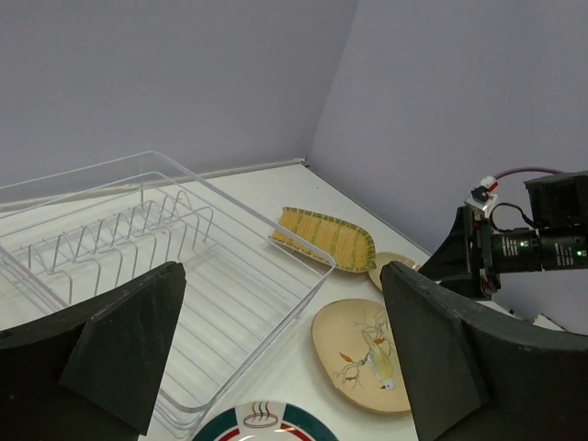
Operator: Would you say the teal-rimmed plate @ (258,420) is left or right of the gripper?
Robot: left
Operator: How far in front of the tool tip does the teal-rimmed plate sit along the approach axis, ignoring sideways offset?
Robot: 0.2 in
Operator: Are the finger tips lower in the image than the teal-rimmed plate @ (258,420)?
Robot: no
